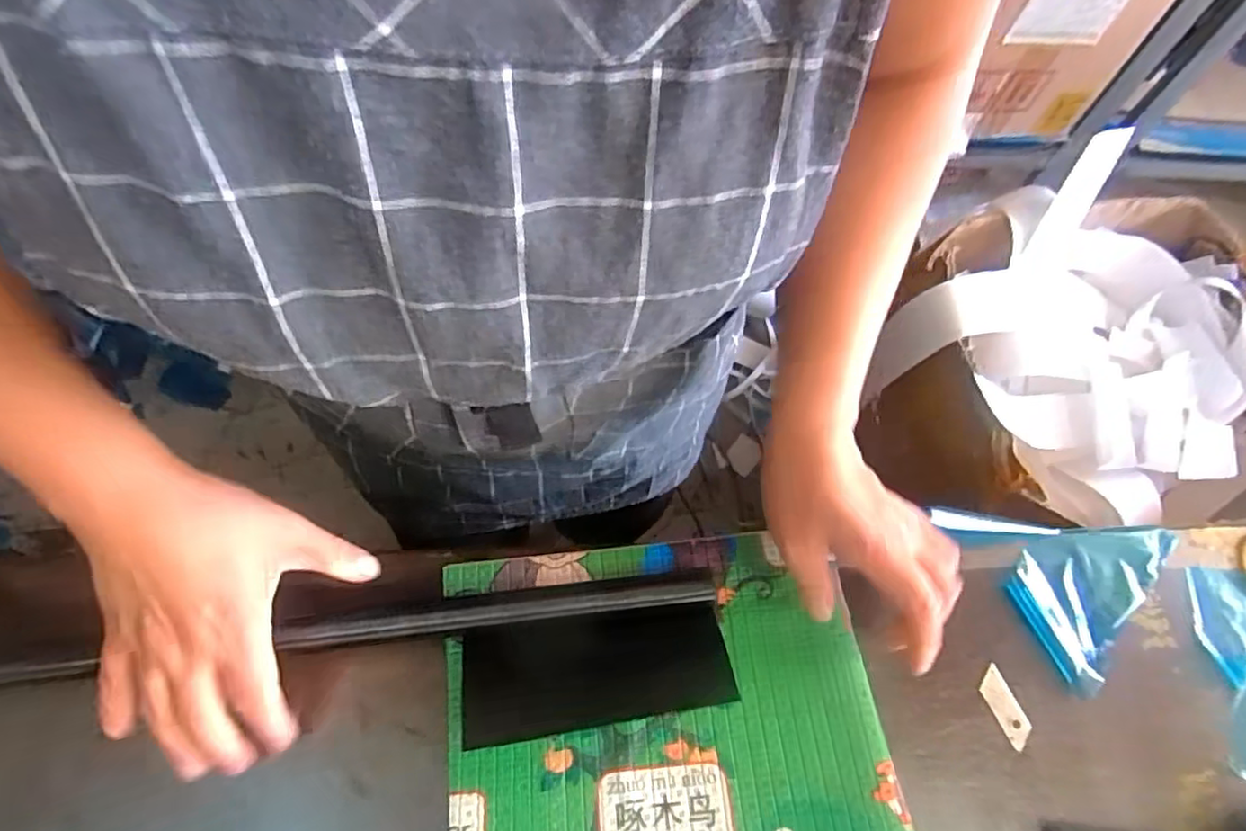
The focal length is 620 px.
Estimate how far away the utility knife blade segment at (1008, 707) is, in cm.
40.2
